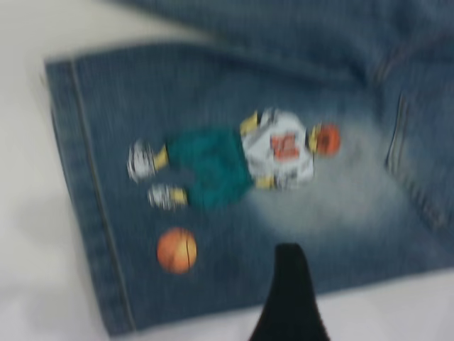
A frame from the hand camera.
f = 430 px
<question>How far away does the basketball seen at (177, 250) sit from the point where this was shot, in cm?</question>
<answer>approximately 25.6 cm</answer>
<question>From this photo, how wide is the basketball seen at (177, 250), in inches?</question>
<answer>approximately 0.9 in</answer>
